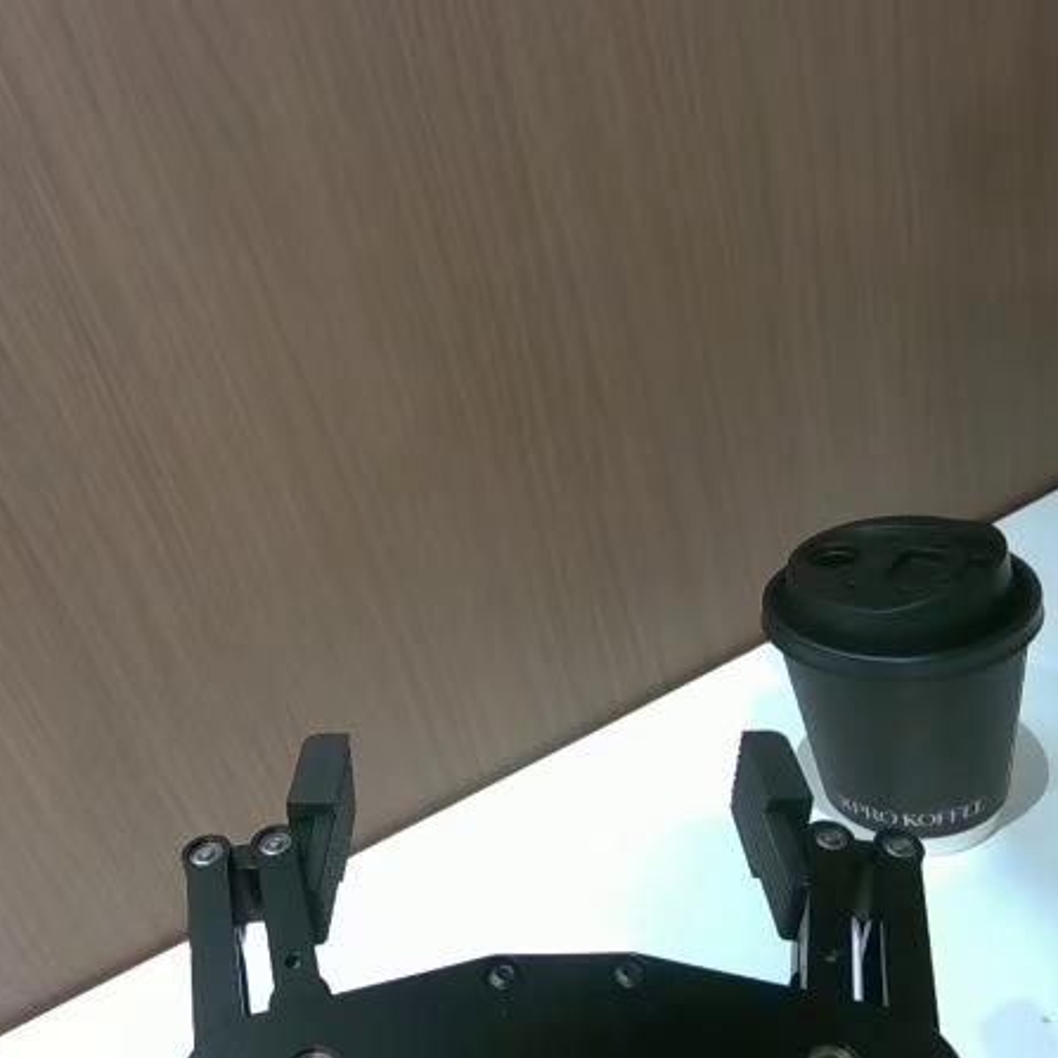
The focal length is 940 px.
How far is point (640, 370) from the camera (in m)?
0.417
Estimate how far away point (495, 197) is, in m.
0.366
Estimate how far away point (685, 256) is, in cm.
40.9
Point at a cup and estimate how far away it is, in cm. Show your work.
Pixel: (902, 678)
Edges: (791, 678), (1023, 678)
Apparent size = 1023 − 791 = 232 px
Actual size ≈ 7.3 cm
Depth = focal length × actual size ÷ apparent size = 940 × 7.3 ÷ 232 = 29.6 cm
